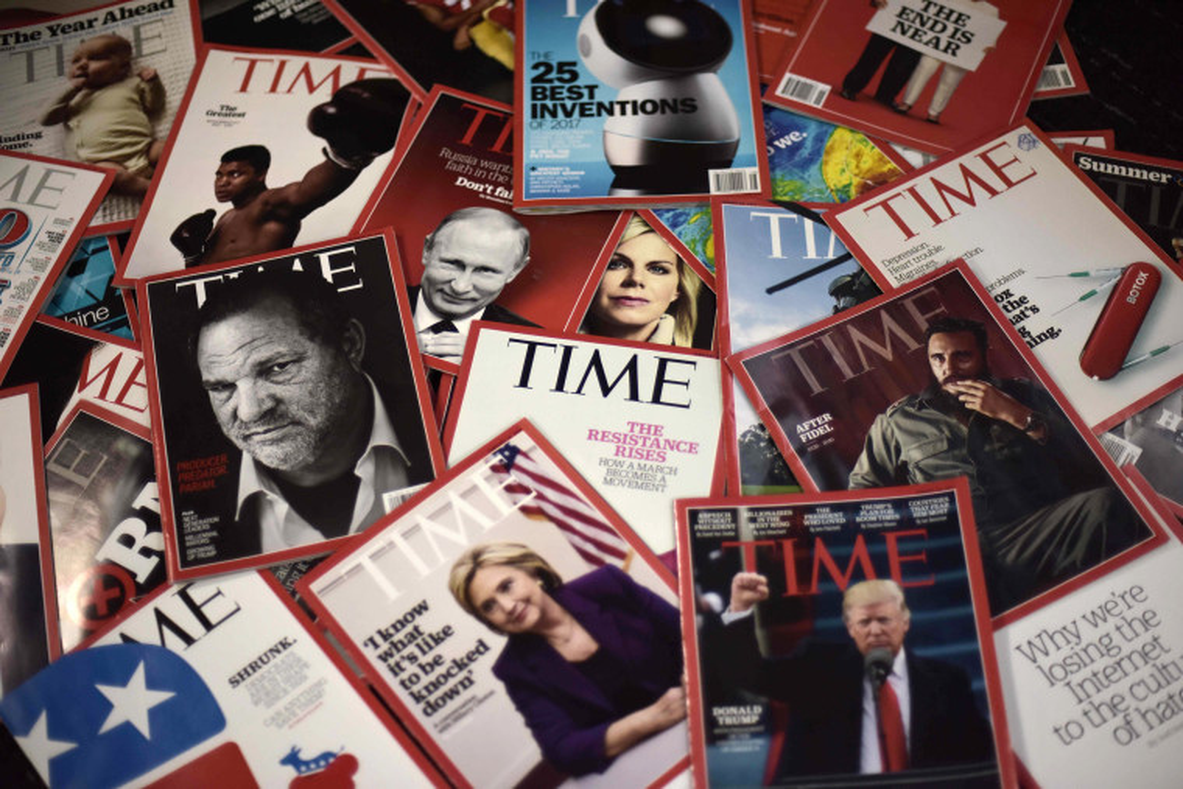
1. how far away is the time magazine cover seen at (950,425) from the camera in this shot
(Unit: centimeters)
Roughly 96.1 cm
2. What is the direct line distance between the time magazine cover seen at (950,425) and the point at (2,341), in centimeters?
Roughly 73.6 cm
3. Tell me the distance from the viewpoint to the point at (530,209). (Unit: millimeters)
Roughly 1067 mm
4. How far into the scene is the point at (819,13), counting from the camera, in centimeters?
Roughly 113.4 cm
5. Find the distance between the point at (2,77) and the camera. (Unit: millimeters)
Roughly 1153 mm
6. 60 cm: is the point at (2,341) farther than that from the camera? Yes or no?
Yes
